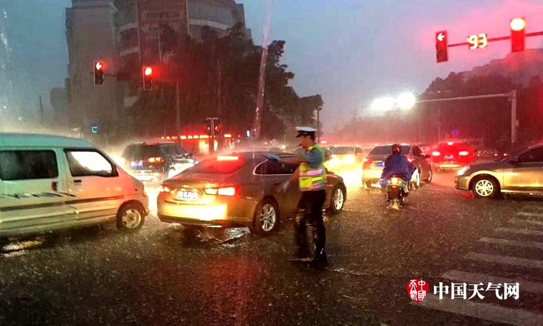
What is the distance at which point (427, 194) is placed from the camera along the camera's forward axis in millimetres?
13797

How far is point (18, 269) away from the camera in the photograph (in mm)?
6223

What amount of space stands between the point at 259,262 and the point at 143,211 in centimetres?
355

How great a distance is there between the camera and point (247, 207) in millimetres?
7629

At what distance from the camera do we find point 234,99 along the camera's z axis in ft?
119

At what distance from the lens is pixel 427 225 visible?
29.2ft

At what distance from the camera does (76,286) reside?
216 inches

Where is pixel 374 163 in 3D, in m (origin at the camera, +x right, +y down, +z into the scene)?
(3.41, 0.03, 15.30)

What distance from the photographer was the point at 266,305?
4.79 m

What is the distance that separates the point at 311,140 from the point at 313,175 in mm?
469

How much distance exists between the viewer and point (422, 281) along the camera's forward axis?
548 centimetres

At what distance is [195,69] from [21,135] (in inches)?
1160

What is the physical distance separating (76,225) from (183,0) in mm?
56113

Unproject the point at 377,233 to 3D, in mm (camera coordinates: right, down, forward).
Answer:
(1858, 1247, 8172)

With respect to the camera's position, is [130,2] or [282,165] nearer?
[282,165]

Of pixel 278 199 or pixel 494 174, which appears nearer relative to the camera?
pixel 278 199

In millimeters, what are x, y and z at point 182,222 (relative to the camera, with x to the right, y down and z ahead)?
(-1493, 994, 7766)

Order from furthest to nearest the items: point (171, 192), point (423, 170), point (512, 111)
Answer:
point (512, 111), point (423, 170), point (171, 192)

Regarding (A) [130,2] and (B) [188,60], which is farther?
(A) [130,2]

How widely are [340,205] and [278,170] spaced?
2637mm

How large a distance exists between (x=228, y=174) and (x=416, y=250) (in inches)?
126

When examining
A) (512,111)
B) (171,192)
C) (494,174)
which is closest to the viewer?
(171,192)

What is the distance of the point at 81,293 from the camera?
5223 mm
